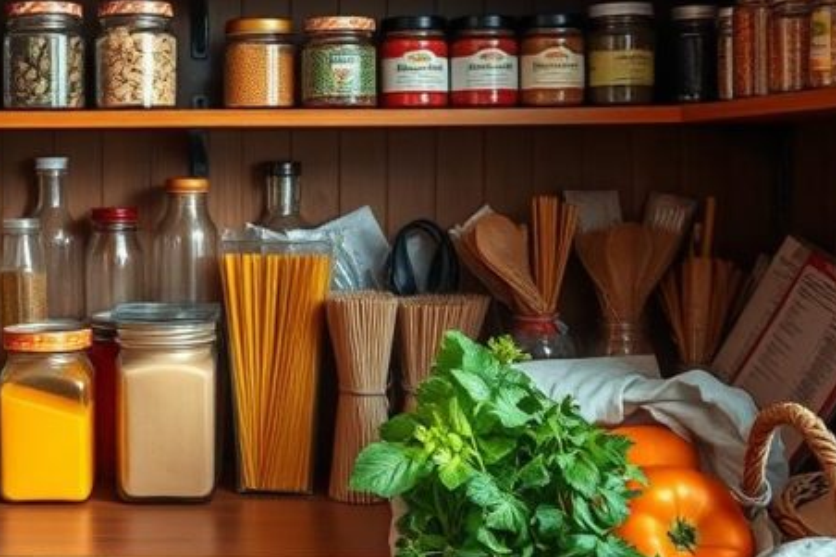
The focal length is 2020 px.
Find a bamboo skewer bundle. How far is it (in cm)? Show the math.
Location: (359, 382)
Edges: (346, 502), (367, 289)
Span in the image = sqrt((367 - 346)^2 + (502 - 289)^2) = 214 px
Actual span: about 18.0 cm
Distance = focal length * actual span / span in the image = 2020 * 18.0 / 214 = 169.9 cm
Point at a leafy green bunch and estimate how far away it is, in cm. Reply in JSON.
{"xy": [509, 495], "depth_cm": 131.5}
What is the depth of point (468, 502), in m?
1.328
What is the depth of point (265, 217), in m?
1.904
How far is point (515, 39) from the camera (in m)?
1.803
